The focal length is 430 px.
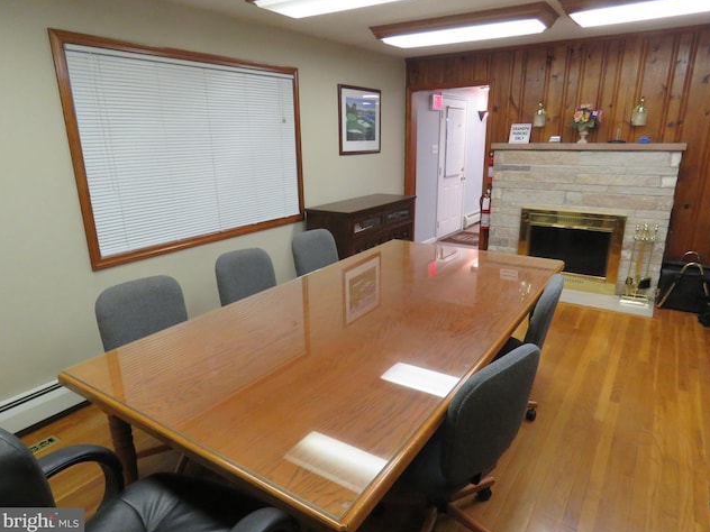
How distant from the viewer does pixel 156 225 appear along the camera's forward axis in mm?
2844

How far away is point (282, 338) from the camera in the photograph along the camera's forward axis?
163 centimetres

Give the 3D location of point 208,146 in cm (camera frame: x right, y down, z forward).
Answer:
(-106, -86, 310)

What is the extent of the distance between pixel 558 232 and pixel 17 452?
449cm

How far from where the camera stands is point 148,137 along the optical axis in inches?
107

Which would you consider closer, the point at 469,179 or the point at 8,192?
the point at 8,192

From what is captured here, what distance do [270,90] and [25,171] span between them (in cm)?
188

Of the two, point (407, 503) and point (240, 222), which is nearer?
point (407, 503)

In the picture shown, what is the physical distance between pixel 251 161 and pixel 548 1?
2.38m

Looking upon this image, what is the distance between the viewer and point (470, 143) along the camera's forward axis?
270 inches

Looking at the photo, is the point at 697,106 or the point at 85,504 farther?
the point at 697,106

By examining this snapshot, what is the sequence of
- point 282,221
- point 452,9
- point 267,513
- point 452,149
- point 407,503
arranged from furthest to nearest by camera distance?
point 452,149, point 282,221, point 452,9, point 407,503, point 267,513

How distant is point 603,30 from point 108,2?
12.6 ft

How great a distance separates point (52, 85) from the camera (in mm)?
2257

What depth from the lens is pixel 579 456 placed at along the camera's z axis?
2067 millimetres

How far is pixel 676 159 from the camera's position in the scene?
363 centimetres

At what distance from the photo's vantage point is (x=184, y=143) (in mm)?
2943

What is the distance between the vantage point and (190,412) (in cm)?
119

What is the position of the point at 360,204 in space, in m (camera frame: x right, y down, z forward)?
(0.05, -0.58, 4.10)

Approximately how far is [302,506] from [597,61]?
4682mm

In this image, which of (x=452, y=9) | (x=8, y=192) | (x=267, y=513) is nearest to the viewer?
(x=267, y=513)

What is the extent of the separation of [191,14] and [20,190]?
5.16ft

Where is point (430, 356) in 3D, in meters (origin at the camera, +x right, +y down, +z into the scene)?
(0.26, 0.31, 1.47)
